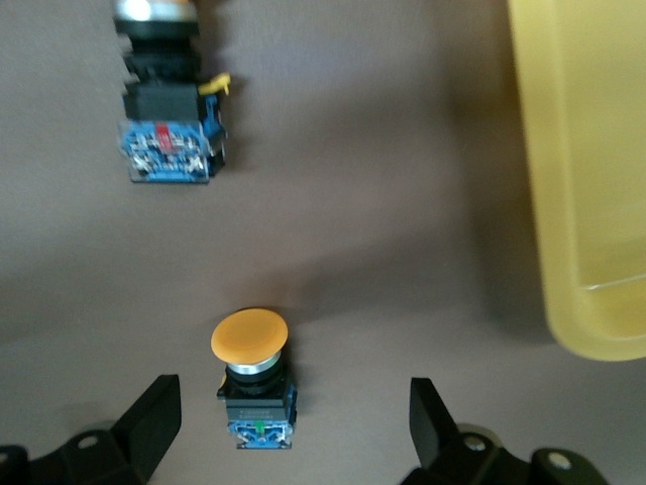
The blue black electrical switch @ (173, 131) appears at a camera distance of 6 inches.
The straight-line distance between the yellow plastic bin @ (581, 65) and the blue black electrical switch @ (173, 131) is 7 inches.
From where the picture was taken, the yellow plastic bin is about 6 inches away.
